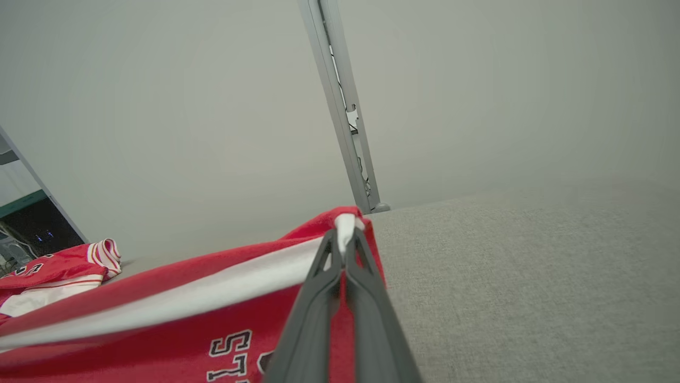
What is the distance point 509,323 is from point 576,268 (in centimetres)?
9.0

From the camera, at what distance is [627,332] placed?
0.528ft

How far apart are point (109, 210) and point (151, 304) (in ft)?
3.152

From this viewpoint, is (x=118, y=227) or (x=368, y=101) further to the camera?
(x=118, y=227)

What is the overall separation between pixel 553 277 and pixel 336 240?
222 millimetres

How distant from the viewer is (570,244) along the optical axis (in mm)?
244

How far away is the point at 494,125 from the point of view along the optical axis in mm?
579

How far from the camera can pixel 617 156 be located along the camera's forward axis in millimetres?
563

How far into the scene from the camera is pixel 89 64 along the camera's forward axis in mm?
619

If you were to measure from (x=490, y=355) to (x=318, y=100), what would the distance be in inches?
22.90

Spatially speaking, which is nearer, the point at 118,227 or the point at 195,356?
the point at 195,356

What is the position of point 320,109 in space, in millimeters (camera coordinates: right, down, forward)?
(-46, -245, 616)

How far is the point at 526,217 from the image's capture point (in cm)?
30.2

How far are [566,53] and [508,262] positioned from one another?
0.527 m

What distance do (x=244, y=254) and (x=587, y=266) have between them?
0.275m

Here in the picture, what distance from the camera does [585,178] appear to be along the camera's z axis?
1.141 feet

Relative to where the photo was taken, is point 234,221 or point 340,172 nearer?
point 340,172

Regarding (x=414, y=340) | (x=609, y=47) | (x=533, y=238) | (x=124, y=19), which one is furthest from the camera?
(x=124, y=19)

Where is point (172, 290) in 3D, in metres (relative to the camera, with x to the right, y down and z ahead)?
(-0.084, 0.039, 0.131)

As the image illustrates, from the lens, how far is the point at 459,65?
1.759ft

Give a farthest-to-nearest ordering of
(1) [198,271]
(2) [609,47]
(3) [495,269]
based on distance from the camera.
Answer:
(2) [609,47]
(3) [495,269]
(1) [198,271]

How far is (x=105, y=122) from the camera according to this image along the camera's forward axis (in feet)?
2.260

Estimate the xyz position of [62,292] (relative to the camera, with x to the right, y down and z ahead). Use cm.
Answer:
(-46.6, 13.3, 42.2)
